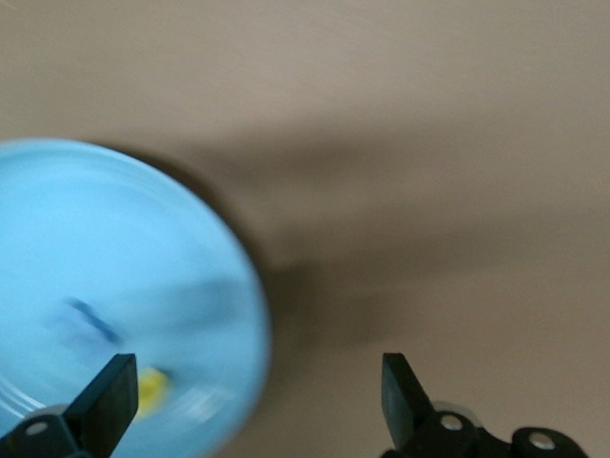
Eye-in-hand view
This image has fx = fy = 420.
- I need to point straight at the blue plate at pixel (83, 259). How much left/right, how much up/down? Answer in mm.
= left: 100, then up: 28
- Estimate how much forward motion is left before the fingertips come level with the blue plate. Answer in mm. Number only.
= 62
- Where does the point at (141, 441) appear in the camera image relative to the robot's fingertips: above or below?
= below
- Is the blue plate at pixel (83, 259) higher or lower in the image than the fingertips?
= higher
